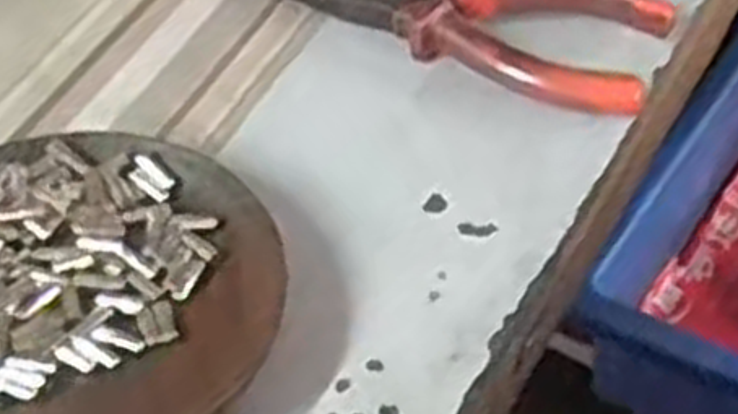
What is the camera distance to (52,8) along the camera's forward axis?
0.444 meters

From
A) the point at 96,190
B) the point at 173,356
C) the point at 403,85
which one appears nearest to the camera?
the point at 173,356

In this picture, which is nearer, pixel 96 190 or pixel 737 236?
pixel 96 190

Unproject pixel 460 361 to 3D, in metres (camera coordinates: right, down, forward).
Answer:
(0.025, 0.042, 0.336)

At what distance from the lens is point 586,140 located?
393 millimetres

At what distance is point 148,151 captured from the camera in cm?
37.6

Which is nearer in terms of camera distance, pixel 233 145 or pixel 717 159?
pixel 233 145

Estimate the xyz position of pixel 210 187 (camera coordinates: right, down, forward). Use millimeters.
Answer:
(-45, -5, 367)

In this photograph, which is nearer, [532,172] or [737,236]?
[532,172]

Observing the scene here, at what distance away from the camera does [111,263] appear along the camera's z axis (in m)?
0.352

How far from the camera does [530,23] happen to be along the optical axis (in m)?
0.429

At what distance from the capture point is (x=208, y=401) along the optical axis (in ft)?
1.030

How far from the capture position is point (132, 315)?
0.340 meters

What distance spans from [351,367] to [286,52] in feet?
0.434

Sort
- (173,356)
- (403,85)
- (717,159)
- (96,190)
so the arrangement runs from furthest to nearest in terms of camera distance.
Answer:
1. (717,159)
2. (403,85)
3. (96,190)
4. (173,356)

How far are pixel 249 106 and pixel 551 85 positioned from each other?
9.7cm

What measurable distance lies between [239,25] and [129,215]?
0.099m

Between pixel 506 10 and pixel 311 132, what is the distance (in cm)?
8.3

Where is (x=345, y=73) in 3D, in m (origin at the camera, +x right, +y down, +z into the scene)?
(-0.007, -0.044, 0.420)

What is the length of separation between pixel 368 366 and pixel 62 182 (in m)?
0.105

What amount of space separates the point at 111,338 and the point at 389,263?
0.081 meters

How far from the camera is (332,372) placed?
13.27 inches

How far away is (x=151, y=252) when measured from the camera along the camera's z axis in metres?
0.355
